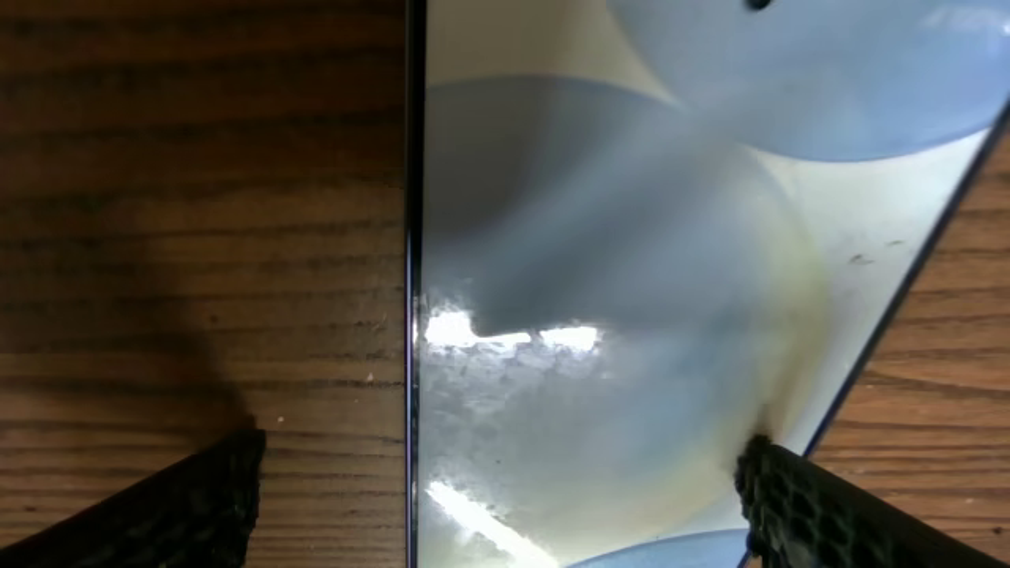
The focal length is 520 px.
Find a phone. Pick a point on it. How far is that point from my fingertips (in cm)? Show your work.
Where the fingertips would meet: at (501, 466), depth ~ 9.5 cm
Phone: at (692, 160), depth ~ 7.3 cm
Ahead = object depth - fingertip depth = 7.3 - 9.5 = -2.2 cm
Right of the fingertips ~ 2.7 cm
Down from the fingertips ~ -5.1 cm
Distance = sqrt(ahead**2 + right**2 + down**2) = sqrt((-2.2)**2 + 2.7**2 + (-5.1)**2) = 6.2 cm
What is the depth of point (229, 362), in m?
0.086
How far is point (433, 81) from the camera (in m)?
0.065
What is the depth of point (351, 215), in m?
0.074
